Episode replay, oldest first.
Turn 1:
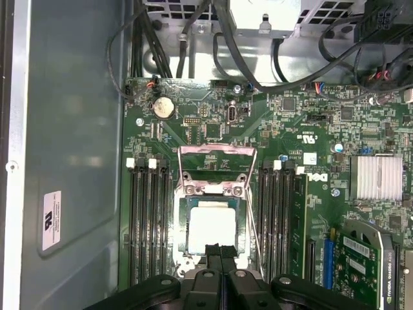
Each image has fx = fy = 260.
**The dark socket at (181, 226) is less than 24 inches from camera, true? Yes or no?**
yes

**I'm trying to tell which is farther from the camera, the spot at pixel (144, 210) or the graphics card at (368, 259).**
the spot at pixel (144, 210)

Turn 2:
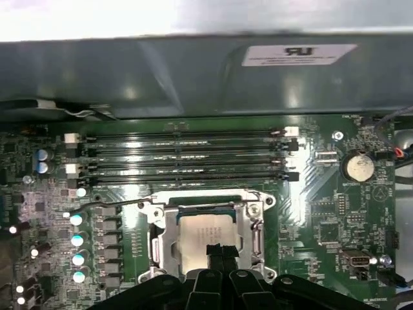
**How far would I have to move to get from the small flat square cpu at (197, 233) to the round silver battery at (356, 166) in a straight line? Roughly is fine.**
5 inches

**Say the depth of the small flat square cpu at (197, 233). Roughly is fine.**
7 inches

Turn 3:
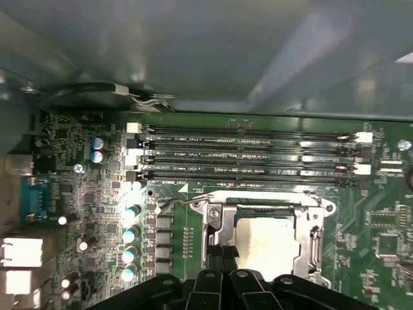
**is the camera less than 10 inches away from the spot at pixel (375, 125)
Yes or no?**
yes

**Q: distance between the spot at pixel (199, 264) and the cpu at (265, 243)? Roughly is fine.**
2 inches

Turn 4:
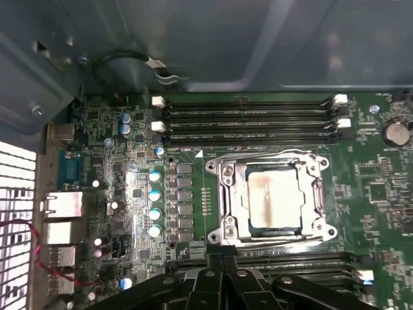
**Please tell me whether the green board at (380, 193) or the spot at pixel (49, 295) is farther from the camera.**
the green board at (380, 193)

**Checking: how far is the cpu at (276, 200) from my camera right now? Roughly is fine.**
8 inches

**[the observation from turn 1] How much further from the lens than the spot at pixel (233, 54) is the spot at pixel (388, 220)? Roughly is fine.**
2 inches

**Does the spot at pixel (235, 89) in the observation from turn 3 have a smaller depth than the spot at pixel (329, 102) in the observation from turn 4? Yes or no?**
yes

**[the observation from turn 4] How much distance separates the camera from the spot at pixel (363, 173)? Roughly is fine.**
9 inches

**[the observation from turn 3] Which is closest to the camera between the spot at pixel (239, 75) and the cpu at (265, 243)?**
the spot at pixel (239, 75)

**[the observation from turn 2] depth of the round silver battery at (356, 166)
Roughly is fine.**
7 inches

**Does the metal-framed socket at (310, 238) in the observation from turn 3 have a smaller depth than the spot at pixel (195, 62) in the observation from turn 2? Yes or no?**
no

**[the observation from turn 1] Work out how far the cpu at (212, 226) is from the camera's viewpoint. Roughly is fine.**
10 inches

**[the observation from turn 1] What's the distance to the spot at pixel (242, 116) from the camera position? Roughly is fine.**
10 inches

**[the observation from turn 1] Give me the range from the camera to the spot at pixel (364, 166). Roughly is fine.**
10 inches

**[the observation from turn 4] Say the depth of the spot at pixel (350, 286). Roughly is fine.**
8 inches

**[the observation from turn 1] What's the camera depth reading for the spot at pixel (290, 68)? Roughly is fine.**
11 inches

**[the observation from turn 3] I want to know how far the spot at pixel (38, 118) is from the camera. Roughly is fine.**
6 inches

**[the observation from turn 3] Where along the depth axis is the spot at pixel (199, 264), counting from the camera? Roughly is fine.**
7 inches

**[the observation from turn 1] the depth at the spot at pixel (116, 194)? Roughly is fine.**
10 inches

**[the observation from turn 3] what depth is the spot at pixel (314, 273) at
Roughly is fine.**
7 inches

